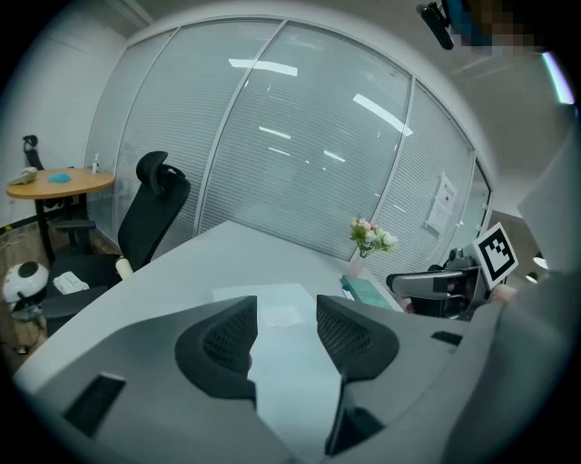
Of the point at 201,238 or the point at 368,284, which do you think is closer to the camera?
the point at 201,238

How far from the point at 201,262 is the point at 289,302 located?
306mm

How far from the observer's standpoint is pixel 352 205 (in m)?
0.839

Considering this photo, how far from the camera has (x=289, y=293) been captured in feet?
1.115

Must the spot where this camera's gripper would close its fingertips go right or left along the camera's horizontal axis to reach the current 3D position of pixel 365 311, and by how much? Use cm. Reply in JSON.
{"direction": "right", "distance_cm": 3.8}

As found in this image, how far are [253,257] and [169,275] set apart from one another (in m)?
0.314

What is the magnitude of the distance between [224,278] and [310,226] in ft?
2.021

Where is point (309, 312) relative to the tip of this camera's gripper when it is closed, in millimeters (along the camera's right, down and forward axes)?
(37, 147, 190)

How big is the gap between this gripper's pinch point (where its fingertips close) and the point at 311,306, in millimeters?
256

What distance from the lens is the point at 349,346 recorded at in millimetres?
66

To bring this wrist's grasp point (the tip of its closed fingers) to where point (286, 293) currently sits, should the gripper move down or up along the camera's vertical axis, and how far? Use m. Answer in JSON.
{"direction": "down", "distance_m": 0.112}

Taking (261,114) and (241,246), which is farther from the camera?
(261,114)

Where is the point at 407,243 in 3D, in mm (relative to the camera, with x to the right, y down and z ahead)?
(962, 118, 933)

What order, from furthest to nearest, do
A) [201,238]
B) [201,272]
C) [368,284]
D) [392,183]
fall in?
[392,183] → [368,284] → [201,238] → [201,272]

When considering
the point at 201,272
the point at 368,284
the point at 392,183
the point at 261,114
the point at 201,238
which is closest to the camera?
the point at 201,272

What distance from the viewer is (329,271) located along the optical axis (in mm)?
680

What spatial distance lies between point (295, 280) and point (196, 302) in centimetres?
34.2

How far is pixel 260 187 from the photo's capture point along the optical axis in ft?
2.623

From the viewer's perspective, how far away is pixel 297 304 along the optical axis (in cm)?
31.0

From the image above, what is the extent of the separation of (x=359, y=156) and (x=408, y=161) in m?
0.409

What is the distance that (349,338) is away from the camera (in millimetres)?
67

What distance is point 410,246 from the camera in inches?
37.08

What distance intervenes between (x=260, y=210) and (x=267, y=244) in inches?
9.33

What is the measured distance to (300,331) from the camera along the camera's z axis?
0.249 m

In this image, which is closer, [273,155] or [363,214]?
[273,155]

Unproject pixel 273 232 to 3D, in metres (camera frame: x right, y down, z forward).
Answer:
(-0.106, 0.022, 0.881)

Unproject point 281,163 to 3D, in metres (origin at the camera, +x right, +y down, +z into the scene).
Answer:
(-0.049, -0.386, 0.763)
